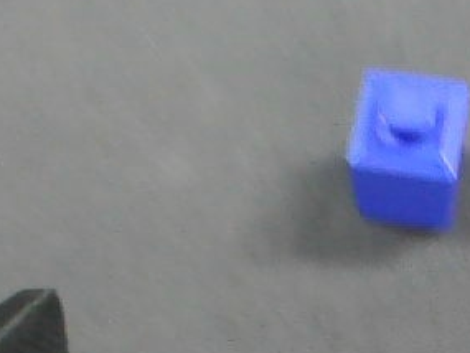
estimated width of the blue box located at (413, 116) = 4.7 centimetres
